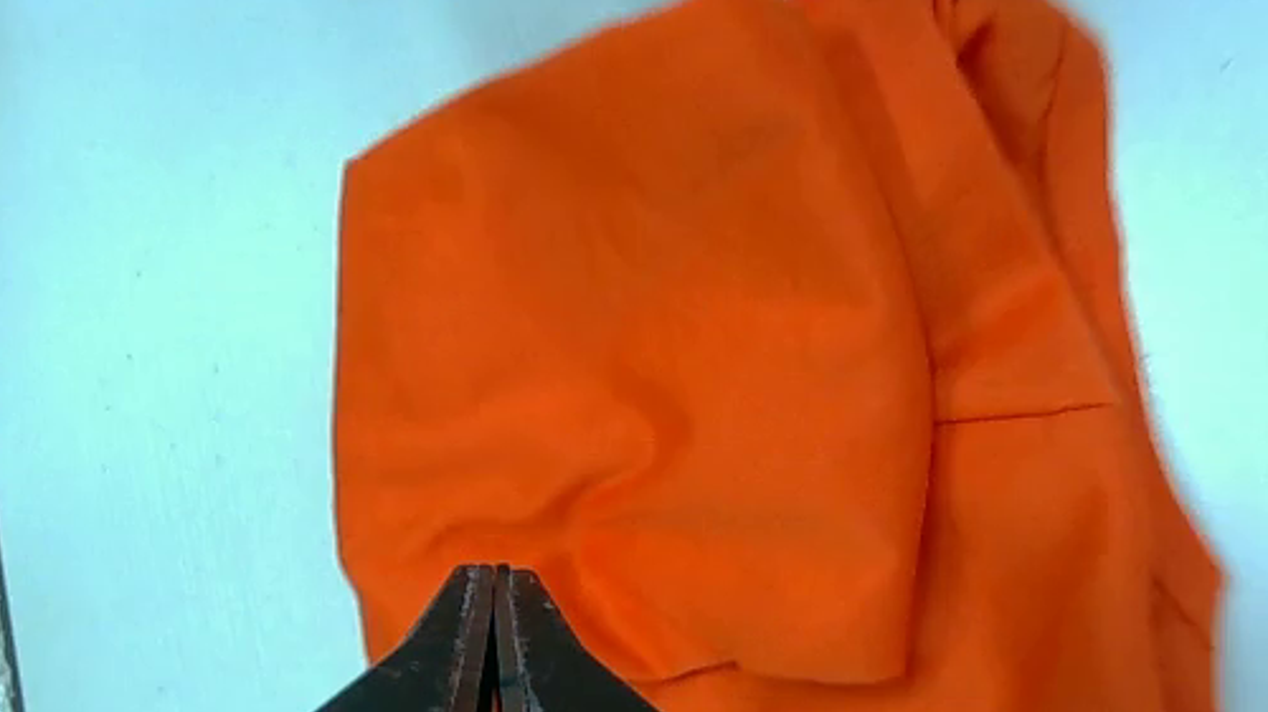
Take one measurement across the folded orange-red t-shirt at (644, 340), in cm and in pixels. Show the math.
True span: about 22.5 cm
Opposite edges: (338, 333), (1137, 353)
Apparent span = sqrt((1137 - 338)^2 + (353 - 333)^2) = 799 px
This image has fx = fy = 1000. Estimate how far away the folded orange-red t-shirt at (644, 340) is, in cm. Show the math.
Distance = focal length * true span / apparent span = 1000 * 22.5 / 799 = 28.2 cm
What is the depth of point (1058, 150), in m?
0.243
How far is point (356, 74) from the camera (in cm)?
37.0
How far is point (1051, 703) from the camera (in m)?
0.230
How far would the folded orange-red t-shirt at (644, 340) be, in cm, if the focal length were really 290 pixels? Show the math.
Distance = focal length * true span / apparent span = 290 * 22.5 / 799 = 8.2 cm
